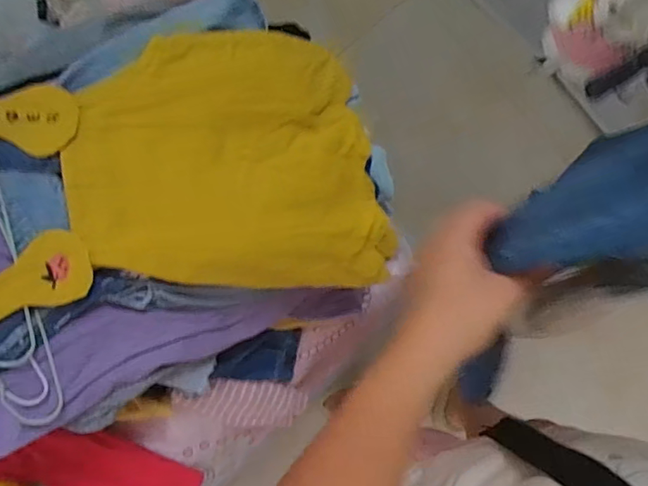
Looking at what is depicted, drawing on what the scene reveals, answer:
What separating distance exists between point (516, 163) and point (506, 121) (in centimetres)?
10.7

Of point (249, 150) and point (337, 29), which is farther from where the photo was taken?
point (337, 29)

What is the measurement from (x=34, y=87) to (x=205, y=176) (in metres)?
0.193

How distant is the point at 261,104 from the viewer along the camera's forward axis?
0.567 m

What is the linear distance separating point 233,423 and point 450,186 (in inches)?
32.32

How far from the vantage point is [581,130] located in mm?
1223

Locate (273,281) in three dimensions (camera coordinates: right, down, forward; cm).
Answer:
(-5.7, 4.3, 56.5)

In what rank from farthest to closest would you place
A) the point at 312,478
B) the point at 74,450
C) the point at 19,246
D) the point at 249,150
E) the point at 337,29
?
the point at 337,29, the point at 74,450, the point at 249,150, the point at 19,246, the point at 312,478

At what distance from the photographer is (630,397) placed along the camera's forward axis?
1307mm

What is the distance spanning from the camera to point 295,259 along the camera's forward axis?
22.67 inches

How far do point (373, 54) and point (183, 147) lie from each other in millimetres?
847

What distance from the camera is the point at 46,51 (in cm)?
57.4

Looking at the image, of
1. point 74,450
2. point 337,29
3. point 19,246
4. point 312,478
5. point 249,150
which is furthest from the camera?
point 337,29

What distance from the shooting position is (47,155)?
0.480 metres

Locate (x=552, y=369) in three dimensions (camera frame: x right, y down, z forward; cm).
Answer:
(59.0, 32.6, 132.7)

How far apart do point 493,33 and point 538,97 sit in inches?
7.41

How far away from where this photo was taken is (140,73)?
524 millimetres

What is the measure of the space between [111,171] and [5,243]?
0.400ft

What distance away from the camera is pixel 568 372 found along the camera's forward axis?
4.359 feet

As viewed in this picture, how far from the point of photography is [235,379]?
70.2cm

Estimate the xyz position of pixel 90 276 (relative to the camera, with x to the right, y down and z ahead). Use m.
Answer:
(-0.227, 0.032, 0.481)

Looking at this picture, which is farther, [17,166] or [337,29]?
[337,29]

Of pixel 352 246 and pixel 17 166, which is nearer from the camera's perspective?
pixel 17 166
